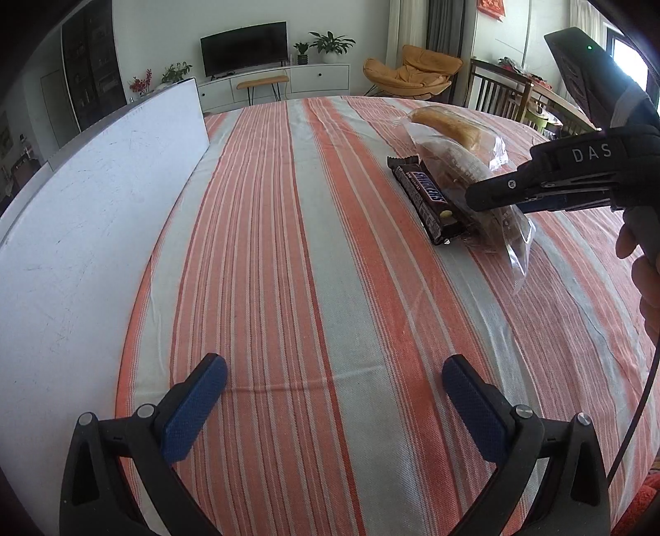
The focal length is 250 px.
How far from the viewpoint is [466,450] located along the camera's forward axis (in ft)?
0.281

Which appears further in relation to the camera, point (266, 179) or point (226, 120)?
point (226, 120)

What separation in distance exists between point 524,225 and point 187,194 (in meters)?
0.277

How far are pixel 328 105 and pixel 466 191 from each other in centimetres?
34.1

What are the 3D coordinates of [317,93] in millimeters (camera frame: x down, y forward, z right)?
(-1916, 2055, -164)

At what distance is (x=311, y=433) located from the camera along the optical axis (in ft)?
0.312

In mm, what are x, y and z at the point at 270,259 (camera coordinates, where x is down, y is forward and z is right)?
(-14, 152, -38)

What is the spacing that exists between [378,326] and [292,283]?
5.3 centimetres

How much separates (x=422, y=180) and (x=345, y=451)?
0.186 meters

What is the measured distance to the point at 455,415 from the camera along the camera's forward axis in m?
0.097

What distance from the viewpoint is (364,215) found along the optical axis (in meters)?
0.176

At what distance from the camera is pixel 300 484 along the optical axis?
81 millimetres

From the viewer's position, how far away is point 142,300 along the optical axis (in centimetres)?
13.3

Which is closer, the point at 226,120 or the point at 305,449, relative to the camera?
the point at 305,449

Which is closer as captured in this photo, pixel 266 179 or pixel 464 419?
pixel 464 419

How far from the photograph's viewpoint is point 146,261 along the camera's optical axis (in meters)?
0.148

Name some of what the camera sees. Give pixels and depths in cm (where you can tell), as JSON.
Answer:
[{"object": "striped tablecloth", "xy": [309, 268], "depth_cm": 14.8}, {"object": "large white board", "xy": [83, 231]}, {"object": "cable", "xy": [635, 416]}]

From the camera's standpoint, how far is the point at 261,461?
86 mm
